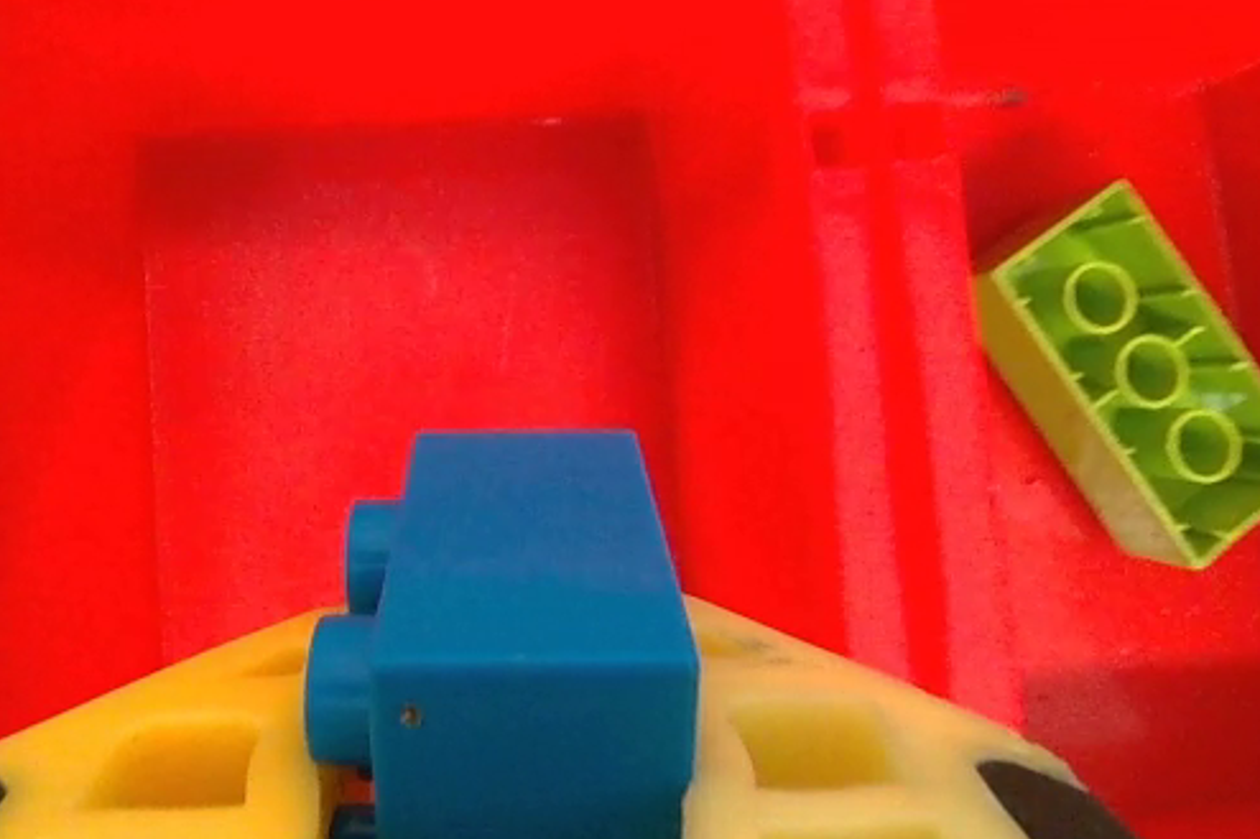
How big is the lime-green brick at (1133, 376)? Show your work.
Real size ≈ 6.3 cm
Endpoints: (1035, 237), (1244, 533)
Size in pixels = √((1244 - 1035)² + (533 - 237)²) = 362 px
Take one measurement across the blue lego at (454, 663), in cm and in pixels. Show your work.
Real size ≈ 2.6 cm
Endpoints: (309, 663), (697, 663)
Size in pixels = 697 - 309 = 388 px
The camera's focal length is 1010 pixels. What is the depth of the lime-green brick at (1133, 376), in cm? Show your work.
Depth = focal length × real size / size in pixels = 1010 × 6.3 / 362 = 17.6 cm
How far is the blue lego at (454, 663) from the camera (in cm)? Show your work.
Depth = focal length × real size / size in pixels = 1010 × 2.6 / 388 = 6.8 cm
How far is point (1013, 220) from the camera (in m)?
0.202
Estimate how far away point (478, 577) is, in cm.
7.0
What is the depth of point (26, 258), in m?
0.137
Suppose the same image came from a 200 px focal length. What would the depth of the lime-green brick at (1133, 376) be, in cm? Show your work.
Depth = focal length × real size / size in pixels = 200 × 6.3 / 362 = 3.5 cm
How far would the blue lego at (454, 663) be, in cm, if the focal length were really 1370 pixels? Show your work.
Depth = focal length × real size / size in pixels = 1370 × 2.6 / 388 = 9.2 cm
